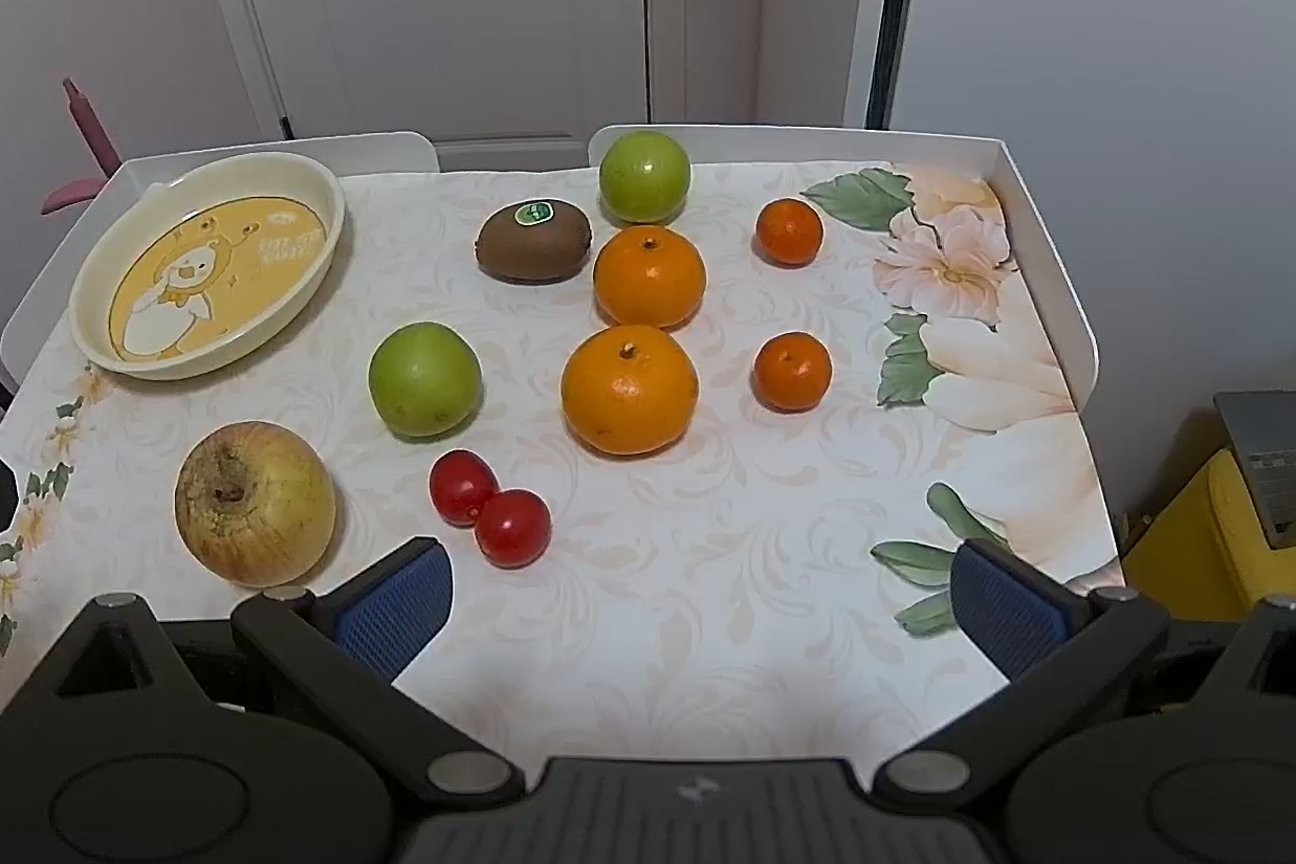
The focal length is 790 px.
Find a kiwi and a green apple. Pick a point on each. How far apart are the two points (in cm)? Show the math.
Kiwi: at (534, 240), depth: about 41.9 cm
Green apple: at (642, 175), depth: about 44.5 cm
Offset across the image: about 7.1 cm
Depth offset = 44.5 - 41.9 = 2.6 cm
Straight-line distance = sqrt(offset across the image^2 + depth offset^2) = sqrt(7.1^2 + 2.6^2) = 7.6 cm
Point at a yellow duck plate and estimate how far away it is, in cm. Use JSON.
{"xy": [209, 268], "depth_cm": 44.3}
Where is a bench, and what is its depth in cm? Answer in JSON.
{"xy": [1281, 573], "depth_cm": 64.7}
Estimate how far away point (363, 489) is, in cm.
34.7
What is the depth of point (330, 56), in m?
1.316
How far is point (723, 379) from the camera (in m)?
0.395
